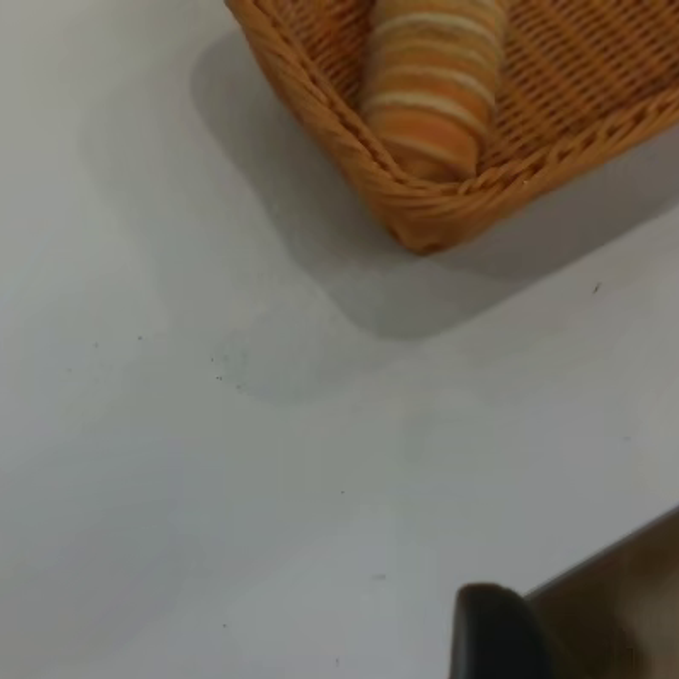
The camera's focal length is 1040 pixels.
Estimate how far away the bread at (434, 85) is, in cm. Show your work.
True size ≈ 5.8 cm
Edges: (366, 76), (495, 94)
Size in the image = √((495 - 366)² + (94 - 76)²) = 130 px
Distance = focal length × true size / size in the image = 1040 × 5.8 / 130 = 46.4 cm
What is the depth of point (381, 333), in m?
0.46
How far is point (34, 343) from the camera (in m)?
0.45
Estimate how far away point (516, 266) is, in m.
0.48
